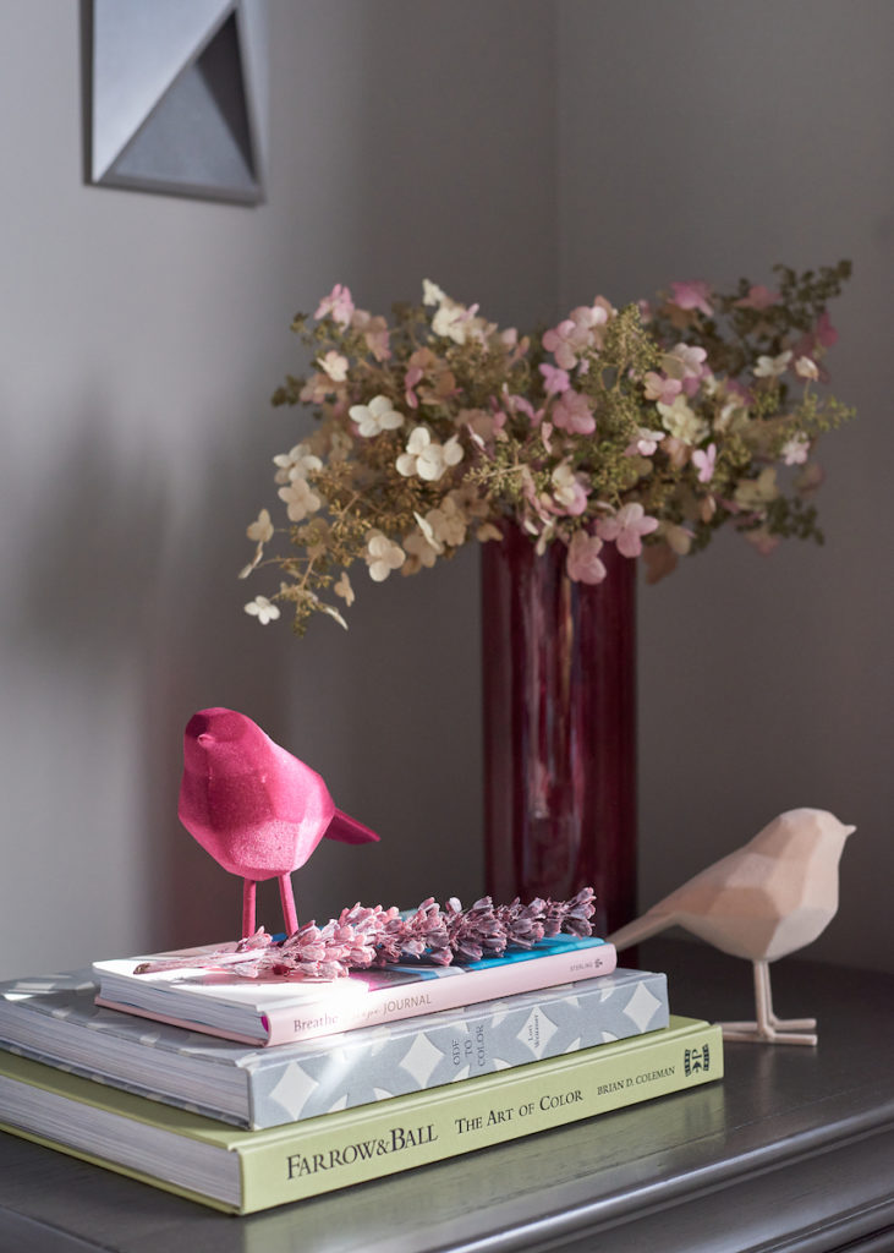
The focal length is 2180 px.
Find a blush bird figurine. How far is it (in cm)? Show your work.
Location: (758, 908)
Opposite edges: (724, 1037), (822, 811)
Size in the image = sqrt((822 - 724)^2 + (1037 - 811)^2) = 246 px
Real size: about 14.7 cm
Depth = focal length * real size / size in the image = 2180 * 14.7 / 246 = 130.3 cm
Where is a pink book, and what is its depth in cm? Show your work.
Location: (340, 995)
Opposite edges: (97, 1002), (612, 969)
Size in the image = sqrt((612 - 97)^2 + (1002 - 969)^2) = 516 px
Real size: about 27.1 cm
Depth = focal length * real size / size in the image = 2180 * 27.1 / 516 = 114.5 cm
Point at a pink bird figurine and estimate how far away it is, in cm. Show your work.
Location: (256, 804)
Opposite edges: (193, 715), (296, 930)
Size in the image = sqrt((296 - 193)^2 + (930 - 715)^2) = 238 px
Real size: about 13.0 cm
Depth = focal length * real size / size in the image = 2180 * 13.0 / 238 = 119.1 cm
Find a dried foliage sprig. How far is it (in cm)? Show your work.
Location: (395, 940)
Opposite edges: (136, 970), (593, 909)
Size in the image = sqrt((593 - 136)^2 + (970 - 909)^2) = 461 px
Real size: about 25.0 cm
Depth = focal length * real size / size in the image = 2180 * 25.0 / 461 = 118.2 cm
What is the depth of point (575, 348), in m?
1.369
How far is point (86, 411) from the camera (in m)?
1.474
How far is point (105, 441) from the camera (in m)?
1.485
